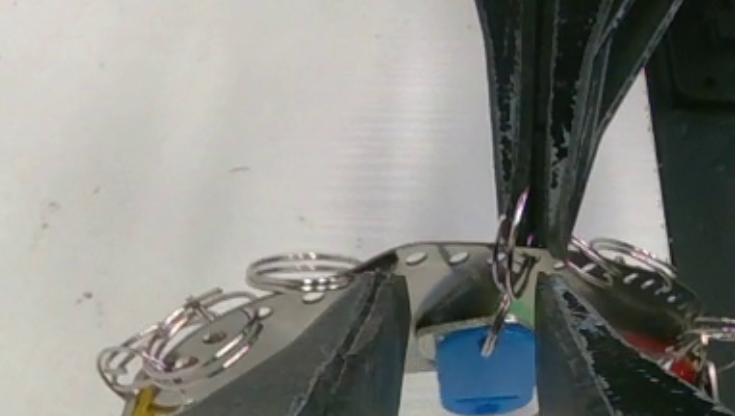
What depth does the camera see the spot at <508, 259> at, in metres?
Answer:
0.159
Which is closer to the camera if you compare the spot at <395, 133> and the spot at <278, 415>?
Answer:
spot at <278, 415>
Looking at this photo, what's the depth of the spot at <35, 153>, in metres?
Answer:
0.343
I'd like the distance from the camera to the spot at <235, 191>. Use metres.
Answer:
0.332
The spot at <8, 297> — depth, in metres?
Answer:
0.312
